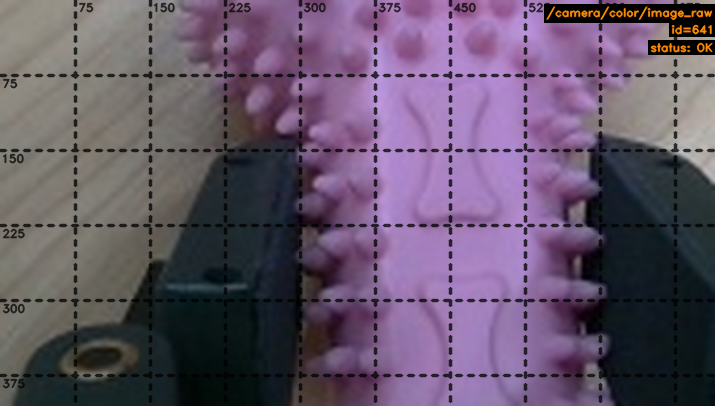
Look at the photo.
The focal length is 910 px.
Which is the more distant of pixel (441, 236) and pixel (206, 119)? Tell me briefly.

Looking at pixel (441, 236) and pixel (206, 119), the one further back is pixel (206, 119).

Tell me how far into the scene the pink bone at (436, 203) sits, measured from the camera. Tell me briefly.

The distance from the camera to the pink bone at (436, 203) is 8.4 centimeters.

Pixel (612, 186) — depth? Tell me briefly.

The camera sees pixel (612, 186) at a depth of 8.9 centimeters.

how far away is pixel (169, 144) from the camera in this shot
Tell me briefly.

The estimated depth of pixel (169, 144) from the camera is 12.2 centimeters.

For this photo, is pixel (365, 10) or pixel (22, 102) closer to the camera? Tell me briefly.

Between pixel (22, 102) and pixel (365, 10), the nearer to the camera turns out to be pixel (365, 10).

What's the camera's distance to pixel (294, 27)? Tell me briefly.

The estimated depth of pixel (294, 27) from the camera is 8.8 centimeters.

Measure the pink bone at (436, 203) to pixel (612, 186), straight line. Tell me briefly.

Straight-line distance, the pink bone at (436, 203) to pixel (612, 186): 1.9 centimeters.

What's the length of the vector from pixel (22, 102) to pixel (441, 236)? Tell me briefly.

The distance of pixel (22, 102) from pixel (441, 236) is about 6.9 centimeters.

